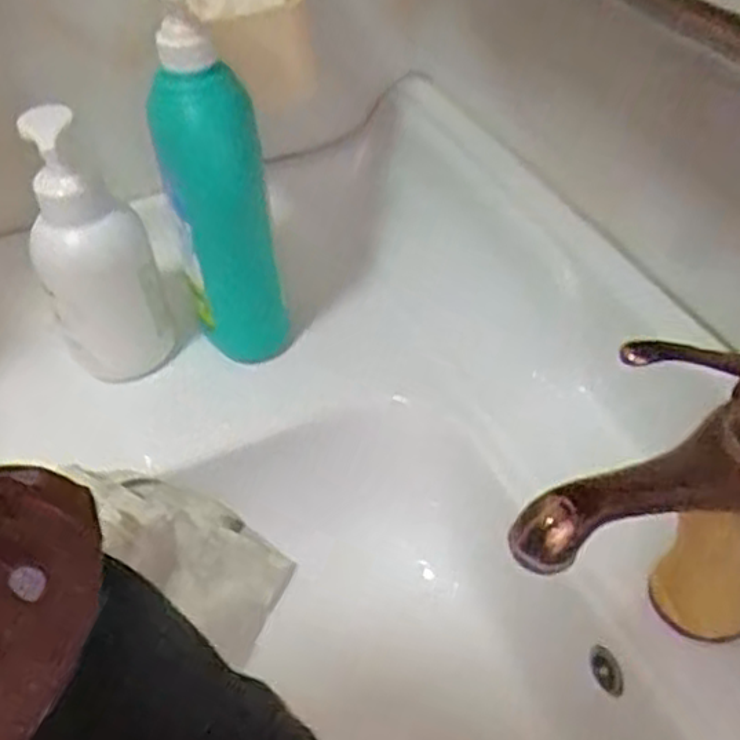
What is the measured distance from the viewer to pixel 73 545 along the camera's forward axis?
0.809ft

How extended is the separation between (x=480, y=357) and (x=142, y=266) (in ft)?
0.88

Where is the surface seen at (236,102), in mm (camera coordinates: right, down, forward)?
(-86, -172, 600)

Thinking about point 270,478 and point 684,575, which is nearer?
point 684,575

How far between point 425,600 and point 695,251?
37.0 cm

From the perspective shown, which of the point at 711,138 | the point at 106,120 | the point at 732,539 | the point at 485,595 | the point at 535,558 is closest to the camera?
the point at 535,558

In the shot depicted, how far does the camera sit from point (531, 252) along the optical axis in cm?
70.1

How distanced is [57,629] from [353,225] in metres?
0.57

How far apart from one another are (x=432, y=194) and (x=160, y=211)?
258 millimetres

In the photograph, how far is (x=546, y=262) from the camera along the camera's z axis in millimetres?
690

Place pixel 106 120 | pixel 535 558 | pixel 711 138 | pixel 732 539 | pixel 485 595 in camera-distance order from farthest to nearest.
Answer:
pixel 106 120, pixel 485 595, pixel 711 138, pixel 732 539, pixel 535 558

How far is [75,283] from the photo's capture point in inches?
26.21

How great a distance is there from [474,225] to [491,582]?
1.017 feet

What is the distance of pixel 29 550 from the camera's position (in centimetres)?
23.4

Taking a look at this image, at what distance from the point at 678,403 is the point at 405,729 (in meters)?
0.30

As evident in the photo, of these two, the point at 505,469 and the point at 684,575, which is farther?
the point at 505,469

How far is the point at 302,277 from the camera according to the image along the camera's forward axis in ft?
2.64

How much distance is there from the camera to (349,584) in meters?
0.68

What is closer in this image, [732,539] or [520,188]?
[732,539]

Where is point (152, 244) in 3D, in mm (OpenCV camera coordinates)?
(-165, -94, 700)

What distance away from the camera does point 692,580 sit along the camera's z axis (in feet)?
1.61

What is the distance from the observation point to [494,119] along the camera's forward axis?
0.71 meters

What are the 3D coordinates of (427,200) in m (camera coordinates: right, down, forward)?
(0.052, -0.151, 0.826)
